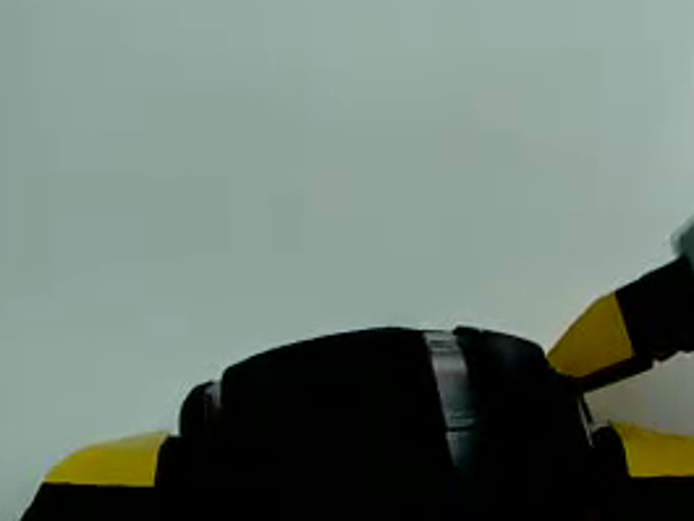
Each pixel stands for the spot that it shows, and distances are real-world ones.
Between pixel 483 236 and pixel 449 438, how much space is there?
13.4 centimetres

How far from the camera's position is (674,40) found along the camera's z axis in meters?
0.30

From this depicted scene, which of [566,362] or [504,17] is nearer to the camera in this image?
[566,362]

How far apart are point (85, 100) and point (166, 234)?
0.284ft

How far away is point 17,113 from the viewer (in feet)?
0.71

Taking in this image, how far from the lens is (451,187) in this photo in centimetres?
21.5

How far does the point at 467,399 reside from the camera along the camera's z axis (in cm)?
8.3

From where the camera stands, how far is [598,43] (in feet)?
0.94

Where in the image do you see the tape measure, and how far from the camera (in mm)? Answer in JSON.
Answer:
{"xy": [367, 407], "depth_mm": 81}

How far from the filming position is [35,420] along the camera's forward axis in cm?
15.2

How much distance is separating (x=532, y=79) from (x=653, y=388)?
6.48 inches

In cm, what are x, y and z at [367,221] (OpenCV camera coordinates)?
(0.8, -1.4, 20.4)

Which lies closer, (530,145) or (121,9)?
(530,145)

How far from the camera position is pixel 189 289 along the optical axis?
0.18 m

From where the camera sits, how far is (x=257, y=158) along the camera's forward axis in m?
0.22

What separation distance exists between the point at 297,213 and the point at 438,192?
0.183 feet

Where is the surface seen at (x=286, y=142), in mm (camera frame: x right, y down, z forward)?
(-25, -47, 221)

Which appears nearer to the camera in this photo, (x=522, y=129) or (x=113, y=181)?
(x=113, y=181)
